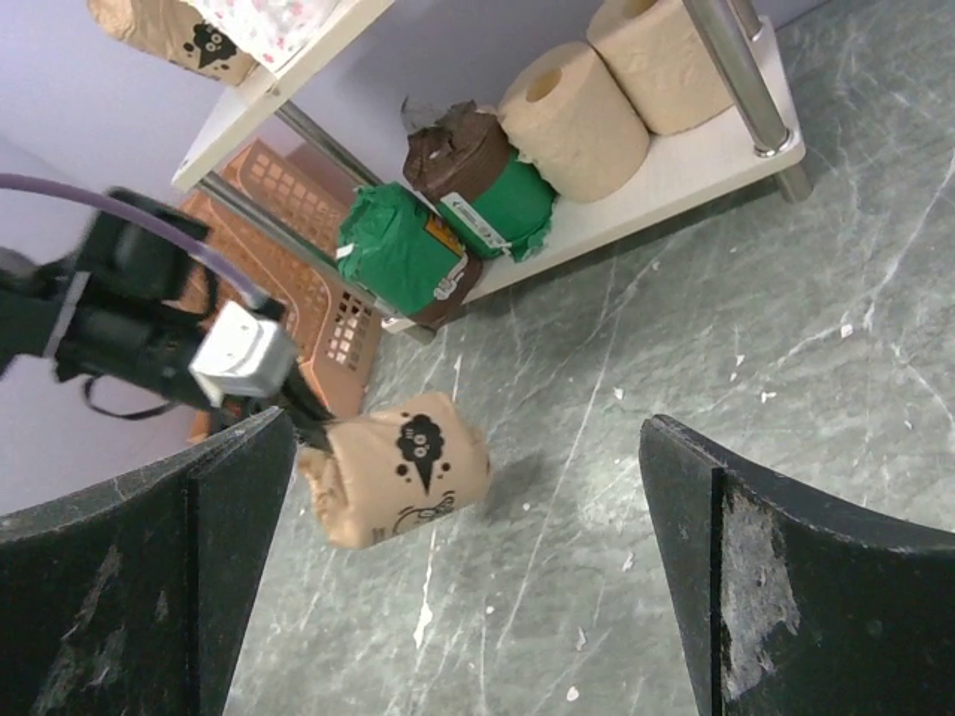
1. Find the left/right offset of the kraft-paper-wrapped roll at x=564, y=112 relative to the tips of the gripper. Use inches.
Right by 2.7 in
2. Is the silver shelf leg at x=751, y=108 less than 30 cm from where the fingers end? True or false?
False
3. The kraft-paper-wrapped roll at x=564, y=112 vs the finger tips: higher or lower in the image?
Higher
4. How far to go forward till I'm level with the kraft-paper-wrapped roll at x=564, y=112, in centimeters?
Approx. 41.2 cm
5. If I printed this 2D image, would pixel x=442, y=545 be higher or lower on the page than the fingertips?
Lower
